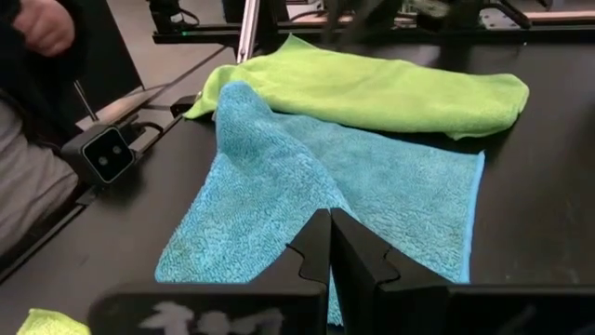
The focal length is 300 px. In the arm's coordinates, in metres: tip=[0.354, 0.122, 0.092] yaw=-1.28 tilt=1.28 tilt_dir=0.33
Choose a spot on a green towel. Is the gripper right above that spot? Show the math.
Green towel: at (356, 91)
Going straight down, the gripper lands: below the picture
Gap right in the picture ~ 0.050 m
Gap up in the picture ~ 0.279 m
Picture right, in the arm's axes = (cos(yaw), sin(yaw)) = (cos(-1.28), sin(-1.28)) = (0.287, -0.958)
Picture up, in the arm's axes = (-sin(yaw), cos(yaw)) = (0.958, 0.287)
Move = gap right * picture right + gap up * picture up = 0.050 * (0.287, -0.958) + 0.279 * (0.958, 0.287) = (0.282, 0.032) m
Goal = tip + move = (0.354, 0.122) + (0.282, 0.032) = (0.636, 0.154) m
Length of the move = sqrt(0.282**2 + 0.032**2) = 0.284 m
Lined up (within 0.02 m)? 0.284 >= 0.02, so no
